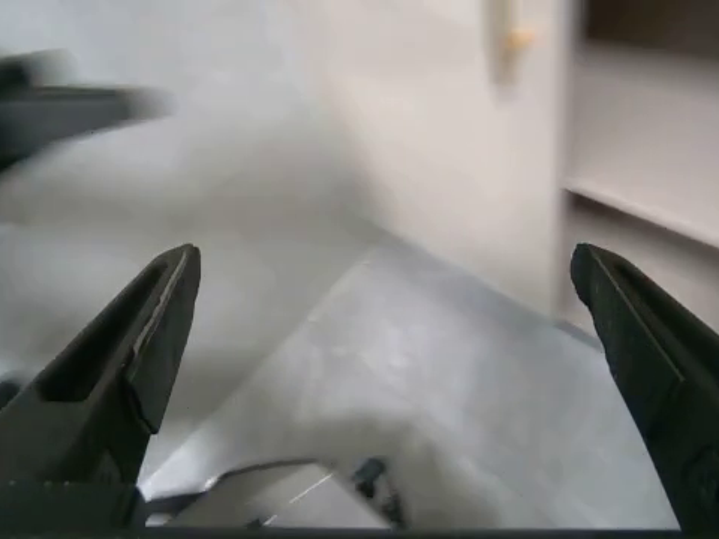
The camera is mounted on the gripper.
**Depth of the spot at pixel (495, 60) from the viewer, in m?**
0.459 m

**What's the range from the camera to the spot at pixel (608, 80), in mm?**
599 mm

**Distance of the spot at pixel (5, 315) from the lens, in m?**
0.641 m

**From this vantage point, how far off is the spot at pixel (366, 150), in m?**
0.789 m

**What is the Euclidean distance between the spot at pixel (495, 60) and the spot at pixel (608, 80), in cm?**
22.9 cm

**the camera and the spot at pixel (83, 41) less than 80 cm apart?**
yes

